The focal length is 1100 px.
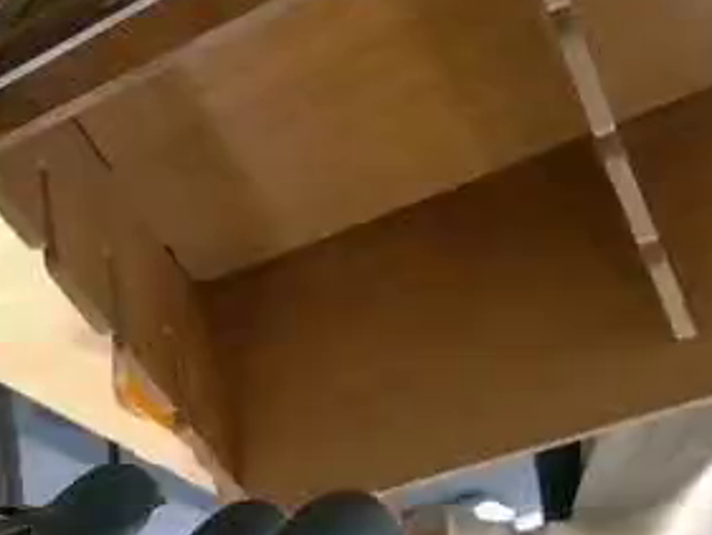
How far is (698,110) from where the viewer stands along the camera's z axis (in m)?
0.251

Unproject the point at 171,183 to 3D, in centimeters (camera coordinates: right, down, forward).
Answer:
(-4.3, -1.9, 25.2)

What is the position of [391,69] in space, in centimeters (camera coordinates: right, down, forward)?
(0.6, -4.1, 23.7)

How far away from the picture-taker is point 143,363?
0.225 metres

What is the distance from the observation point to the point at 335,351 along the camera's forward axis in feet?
0.842

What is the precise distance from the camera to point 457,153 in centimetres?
25.6

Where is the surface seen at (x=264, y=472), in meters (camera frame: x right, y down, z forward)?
(-0.021, 0.046, 0.251)

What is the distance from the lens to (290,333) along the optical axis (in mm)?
263

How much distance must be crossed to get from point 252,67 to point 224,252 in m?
0.055

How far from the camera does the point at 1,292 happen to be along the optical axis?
1.354 feet

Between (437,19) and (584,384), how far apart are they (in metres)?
0.078

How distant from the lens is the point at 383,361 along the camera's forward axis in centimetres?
25.2

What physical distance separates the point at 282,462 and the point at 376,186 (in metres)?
0.066

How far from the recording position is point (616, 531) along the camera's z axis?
2.678 ft

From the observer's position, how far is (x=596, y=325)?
23.9 cm
